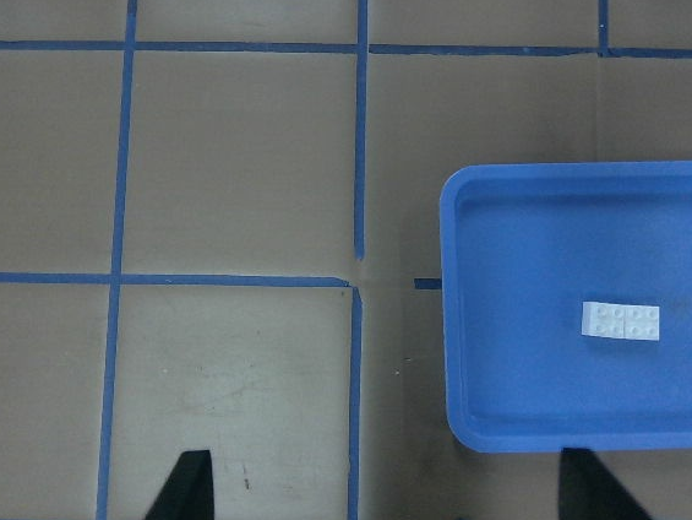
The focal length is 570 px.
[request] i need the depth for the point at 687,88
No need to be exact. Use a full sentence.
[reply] The estimated depth of the point at 687,88 from the camera is 567 mm.
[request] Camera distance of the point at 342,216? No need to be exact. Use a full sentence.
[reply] From the look of it, the point at 342,216 is 568 mm from the camera.
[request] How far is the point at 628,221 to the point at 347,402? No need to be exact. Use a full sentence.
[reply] The segment joining the point at 628,221 and the point at 347,402 has a length of 329 mm.
